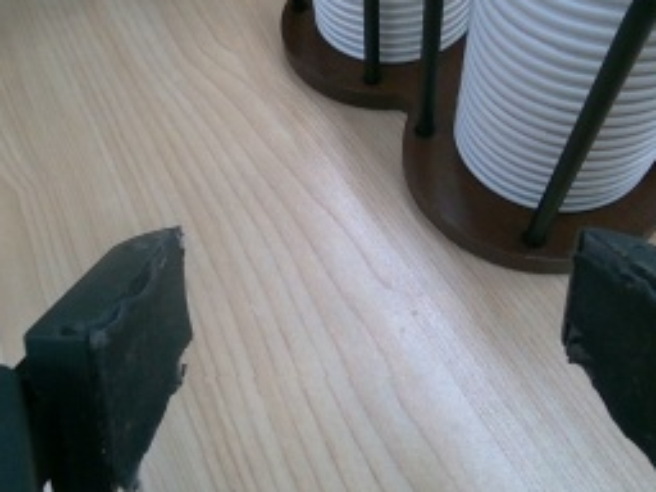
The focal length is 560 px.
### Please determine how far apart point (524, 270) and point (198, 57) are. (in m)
My estimate is 0.19 metres.

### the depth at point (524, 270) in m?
I'd estimate 0.20 metres.

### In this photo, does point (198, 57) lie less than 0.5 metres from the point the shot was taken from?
Yep.

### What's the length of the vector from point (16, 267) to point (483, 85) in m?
About 0.19 metres.

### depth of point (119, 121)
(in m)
It's about 0.26 metres away.

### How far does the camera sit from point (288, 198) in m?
It's about 0.23 metres away.

